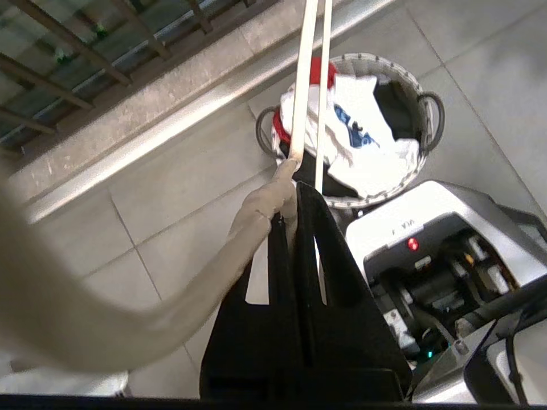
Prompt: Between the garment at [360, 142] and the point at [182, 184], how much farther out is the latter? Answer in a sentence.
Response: Depth difference is 34.5 cm.

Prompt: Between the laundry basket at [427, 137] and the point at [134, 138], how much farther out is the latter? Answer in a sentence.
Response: Depth difference is 19.9 cm.

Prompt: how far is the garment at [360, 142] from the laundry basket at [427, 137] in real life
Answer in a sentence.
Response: It comes to 14.6 cm.

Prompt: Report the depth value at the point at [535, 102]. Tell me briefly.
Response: Depth: 107.8 cm.

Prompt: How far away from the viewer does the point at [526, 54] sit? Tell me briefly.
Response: 107.9 cm.

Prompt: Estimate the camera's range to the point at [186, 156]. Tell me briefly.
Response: Maybe 115.4 cm.

